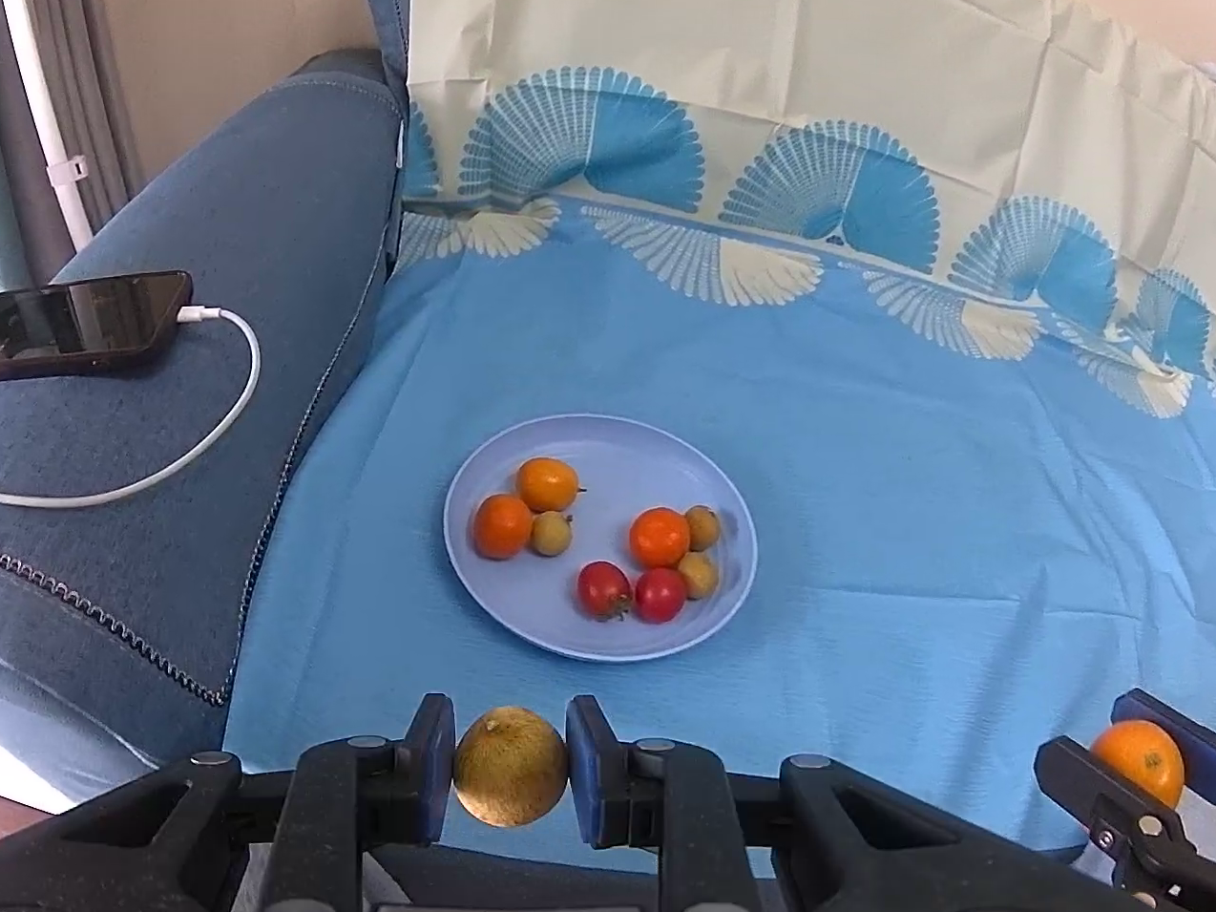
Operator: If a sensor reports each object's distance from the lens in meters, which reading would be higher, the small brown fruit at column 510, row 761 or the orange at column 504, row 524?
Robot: the orange
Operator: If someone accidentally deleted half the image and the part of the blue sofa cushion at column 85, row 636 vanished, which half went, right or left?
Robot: left
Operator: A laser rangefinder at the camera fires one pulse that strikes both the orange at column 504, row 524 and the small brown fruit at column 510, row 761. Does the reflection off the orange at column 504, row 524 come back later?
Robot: yes
